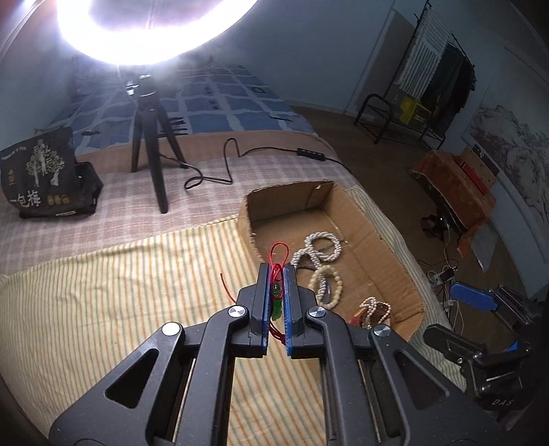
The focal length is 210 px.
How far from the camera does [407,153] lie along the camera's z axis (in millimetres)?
1761

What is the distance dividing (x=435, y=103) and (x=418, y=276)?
2244mm

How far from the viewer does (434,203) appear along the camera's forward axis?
126.1 centimetres

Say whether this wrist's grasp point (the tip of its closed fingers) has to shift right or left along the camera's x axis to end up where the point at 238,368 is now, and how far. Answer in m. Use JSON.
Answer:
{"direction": "left", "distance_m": 0.039}

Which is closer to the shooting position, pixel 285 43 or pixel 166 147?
pixel 166 147

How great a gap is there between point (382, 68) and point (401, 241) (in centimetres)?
209.8

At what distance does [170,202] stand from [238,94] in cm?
63.3

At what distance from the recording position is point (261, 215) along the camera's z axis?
12.23 inches

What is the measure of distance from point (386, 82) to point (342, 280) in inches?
91.78

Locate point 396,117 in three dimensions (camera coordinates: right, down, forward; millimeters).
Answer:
(1141, -923, 1591)

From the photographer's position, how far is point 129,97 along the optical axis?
0.55m

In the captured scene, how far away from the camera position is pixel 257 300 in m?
0.09

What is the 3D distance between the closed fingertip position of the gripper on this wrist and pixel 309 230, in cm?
20.6

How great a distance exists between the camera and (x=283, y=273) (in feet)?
0.36

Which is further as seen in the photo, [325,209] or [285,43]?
[285,43]

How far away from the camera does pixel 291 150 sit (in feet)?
1.61

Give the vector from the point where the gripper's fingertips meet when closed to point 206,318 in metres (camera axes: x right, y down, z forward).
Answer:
(-0.078, 0.082, 0.083)

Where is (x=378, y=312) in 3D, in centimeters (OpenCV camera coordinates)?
(14.0, 12.9, 24.0)

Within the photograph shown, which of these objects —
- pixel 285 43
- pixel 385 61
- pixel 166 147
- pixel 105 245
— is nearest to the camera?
pixel 105 245

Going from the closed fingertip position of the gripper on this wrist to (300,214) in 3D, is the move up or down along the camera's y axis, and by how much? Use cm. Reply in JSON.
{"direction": "up", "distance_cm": 3.8}

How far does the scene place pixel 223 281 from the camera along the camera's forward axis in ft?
0.81

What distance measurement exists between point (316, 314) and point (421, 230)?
123.8 cm

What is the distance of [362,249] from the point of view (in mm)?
309

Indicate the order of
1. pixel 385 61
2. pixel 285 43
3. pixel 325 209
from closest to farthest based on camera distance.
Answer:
1. pixel 325 209
2. pixel 285 43
3. pixel 385 61

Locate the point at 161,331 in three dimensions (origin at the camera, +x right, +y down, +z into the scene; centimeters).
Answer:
(-4.2, 4.3, 6.2)

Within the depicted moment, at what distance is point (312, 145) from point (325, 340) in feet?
1.77

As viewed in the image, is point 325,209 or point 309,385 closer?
point 309,385
